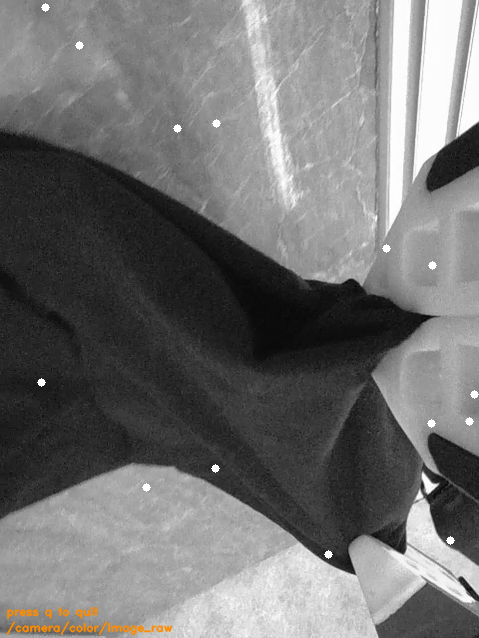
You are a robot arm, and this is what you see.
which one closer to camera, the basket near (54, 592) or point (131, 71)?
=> point (131, 71)
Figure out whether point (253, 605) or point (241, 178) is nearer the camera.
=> point (241, 178)
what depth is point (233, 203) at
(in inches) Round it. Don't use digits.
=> eight inches
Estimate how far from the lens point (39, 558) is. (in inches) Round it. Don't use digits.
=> fourteen inches
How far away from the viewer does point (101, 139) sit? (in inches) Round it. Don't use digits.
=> seven inches
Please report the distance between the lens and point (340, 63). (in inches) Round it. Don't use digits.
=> seven inches
